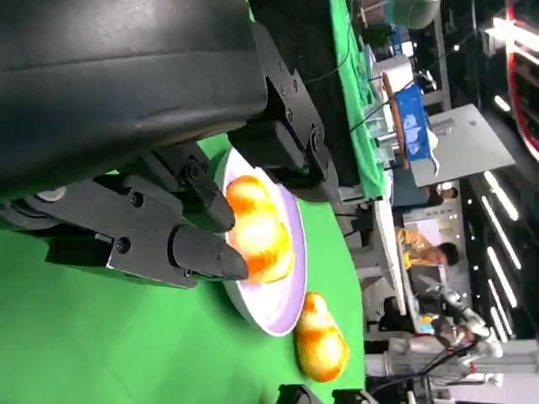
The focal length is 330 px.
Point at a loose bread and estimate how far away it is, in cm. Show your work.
Pixel: (322, 347)
Opposite edges: (309, 292), (329, 381)
Size in the image = sqrt((329 - 309)^2 + (381 - 292)^2) = 91 px
Actual size ≈ 10.3 cm
Depth = focal length * actual size / size in the image = 330 * 10.3 / 91 = 37.4 cm
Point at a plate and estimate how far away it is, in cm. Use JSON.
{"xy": [282, 316], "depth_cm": 34.7}
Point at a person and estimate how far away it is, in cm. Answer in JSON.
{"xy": [421, 250], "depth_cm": 290.5}
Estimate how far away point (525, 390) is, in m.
2.415
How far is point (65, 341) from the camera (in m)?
0.148
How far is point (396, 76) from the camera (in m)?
1.989
